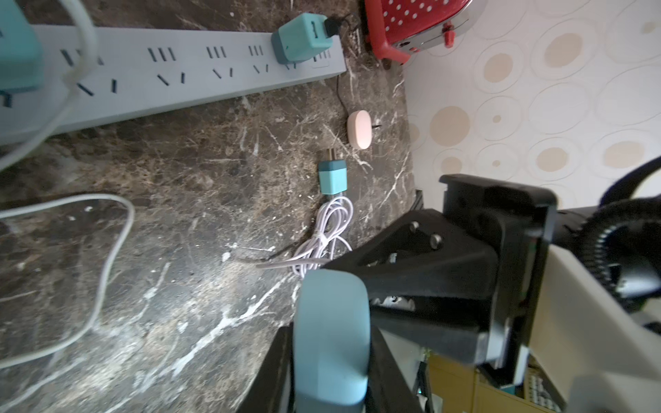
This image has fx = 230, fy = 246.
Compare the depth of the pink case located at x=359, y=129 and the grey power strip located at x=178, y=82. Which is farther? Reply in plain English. The pink case sits farther back.
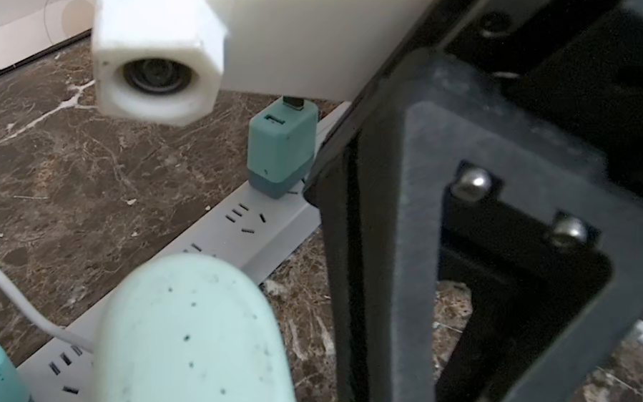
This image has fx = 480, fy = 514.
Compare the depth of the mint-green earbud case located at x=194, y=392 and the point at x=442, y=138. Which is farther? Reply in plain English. The point at x=442, y=138 sits farther back.
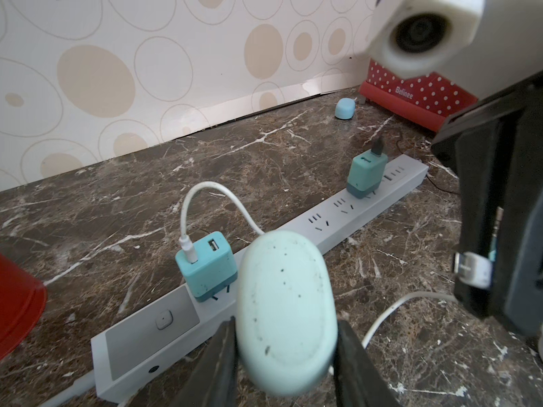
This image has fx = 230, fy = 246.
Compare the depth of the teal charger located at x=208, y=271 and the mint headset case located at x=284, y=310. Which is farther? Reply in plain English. The teal charger sits farther back.
